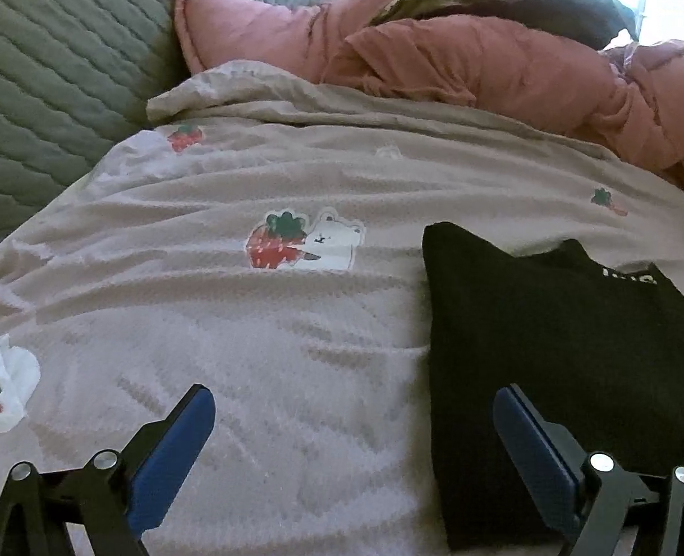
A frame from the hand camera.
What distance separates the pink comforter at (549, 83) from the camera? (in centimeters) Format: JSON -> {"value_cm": 39.6}
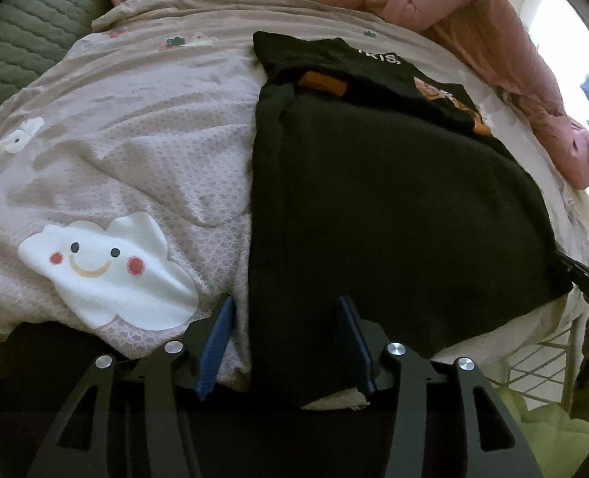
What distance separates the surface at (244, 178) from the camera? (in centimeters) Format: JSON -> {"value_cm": 13.4}
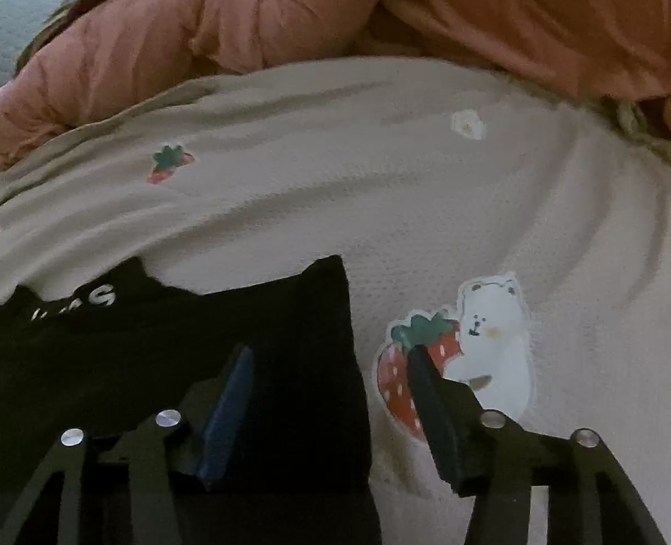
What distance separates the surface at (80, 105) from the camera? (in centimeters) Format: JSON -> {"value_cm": 31.6}
